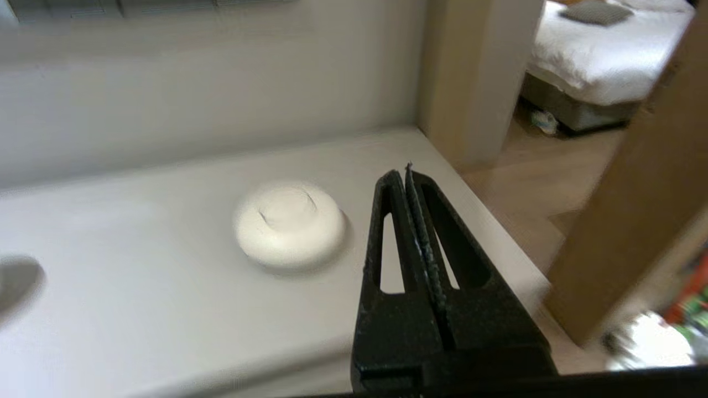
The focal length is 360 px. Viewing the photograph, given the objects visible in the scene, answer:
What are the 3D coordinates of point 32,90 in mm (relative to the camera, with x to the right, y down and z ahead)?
(-356, -123, 388)

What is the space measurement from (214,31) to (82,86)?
0.160 metres

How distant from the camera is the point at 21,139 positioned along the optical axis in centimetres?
40.7

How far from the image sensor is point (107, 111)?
0.419 metres

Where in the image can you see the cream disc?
(289,224)

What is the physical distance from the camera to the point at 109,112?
0.420 meters

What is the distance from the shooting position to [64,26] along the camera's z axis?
1.238 feet

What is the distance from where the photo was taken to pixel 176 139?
0.466 meters

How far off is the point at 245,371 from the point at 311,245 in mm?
132

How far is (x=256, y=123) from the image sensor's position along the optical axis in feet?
1.650

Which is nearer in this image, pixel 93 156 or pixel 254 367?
pixel 254 367

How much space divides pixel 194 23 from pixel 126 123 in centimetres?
14.9

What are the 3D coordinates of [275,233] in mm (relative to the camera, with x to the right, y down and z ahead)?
(-83, 34, 372)

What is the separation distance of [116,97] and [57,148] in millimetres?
99

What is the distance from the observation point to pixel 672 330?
1.003 metres

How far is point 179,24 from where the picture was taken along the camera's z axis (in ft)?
1.291

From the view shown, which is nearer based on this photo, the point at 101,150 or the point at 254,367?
the point at 254,367
